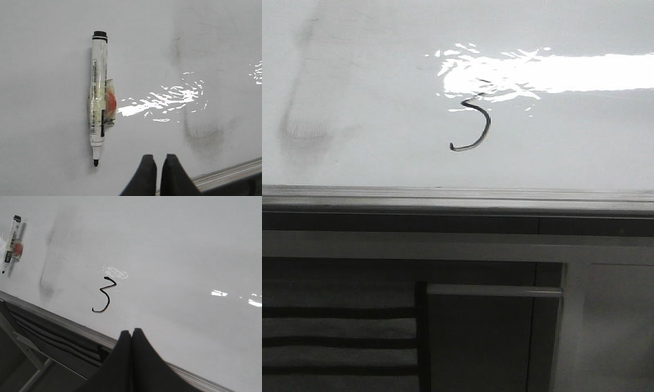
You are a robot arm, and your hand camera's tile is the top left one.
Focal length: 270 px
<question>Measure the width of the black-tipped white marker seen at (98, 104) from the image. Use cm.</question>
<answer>~1.6 centimeters</answer>
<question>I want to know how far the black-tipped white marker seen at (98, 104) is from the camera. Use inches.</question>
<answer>~10.6 inches</answer>
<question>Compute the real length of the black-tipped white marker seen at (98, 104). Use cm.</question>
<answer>~13.6 centimeters</answer>
